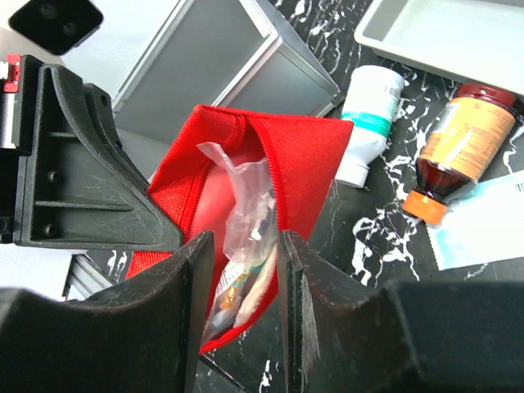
Advance the TCP 20 cm along its approach direction: would it remain short of the brown bottle near [463, 139]? (yes/no)
No
How far do the arm's fingertips sit from the white tube near [368, 115] (centimeters)? Reply in plain English.
Distance from the fingertips to the white tube near [368, 115]: 17.4 cm.
From the jaws, how far left or right is the brown bottle near [463, 139] (centimeters)? Answer in a sentence.
Measured left/right from the fingertips, the brown bottle near [463, 139] sits 14.6 cm to the right.
